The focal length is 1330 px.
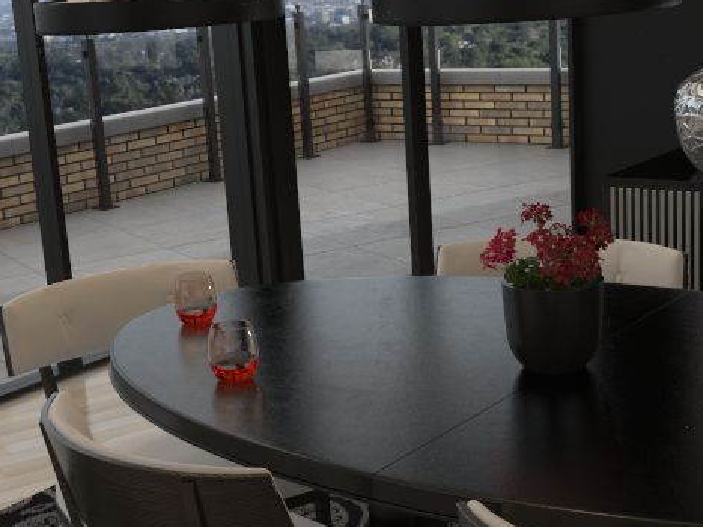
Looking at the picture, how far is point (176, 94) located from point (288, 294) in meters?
2.61

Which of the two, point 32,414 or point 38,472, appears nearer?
point 38,472

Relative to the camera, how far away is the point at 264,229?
593 centimetres

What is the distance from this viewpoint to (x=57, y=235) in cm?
506

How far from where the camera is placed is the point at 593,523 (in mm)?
1842

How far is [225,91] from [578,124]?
161cm

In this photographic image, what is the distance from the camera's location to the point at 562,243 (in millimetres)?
2380

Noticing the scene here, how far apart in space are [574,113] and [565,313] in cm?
273

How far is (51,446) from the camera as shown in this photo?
7.54 ft

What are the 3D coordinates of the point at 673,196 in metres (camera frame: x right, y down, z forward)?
(1.01, -0.21, 4.23)

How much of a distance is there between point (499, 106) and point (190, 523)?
3.45 m

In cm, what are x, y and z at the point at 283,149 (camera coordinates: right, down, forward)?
(-30, -50, 591)

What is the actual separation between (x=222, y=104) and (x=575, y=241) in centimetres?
360

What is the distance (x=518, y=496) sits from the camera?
1.92m

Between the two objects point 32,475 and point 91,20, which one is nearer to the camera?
point 91,20

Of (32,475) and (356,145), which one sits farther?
(356,145)

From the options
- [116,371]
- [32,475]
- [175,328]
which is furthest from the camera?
[32,475]

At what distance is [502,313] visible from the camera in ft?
9.35

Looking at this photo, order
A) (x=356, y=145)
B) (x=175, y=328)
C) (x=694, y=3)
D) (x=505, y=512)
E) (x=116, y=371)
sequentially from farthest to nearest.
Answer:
1. (x=356, y=145)
2. (x=694, y=3)
3. (x=175, y=328)
4. (x=116, y=371)
5. (x=505, y=512)

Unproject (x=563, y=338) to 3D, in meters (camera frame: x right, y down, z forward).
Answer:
(0.38, 0.13, 2.38)

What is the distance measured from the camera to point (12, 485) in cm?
411

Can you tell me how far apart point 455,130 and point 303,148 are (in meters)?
0.79

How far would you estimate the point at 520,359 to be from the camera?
245 cm
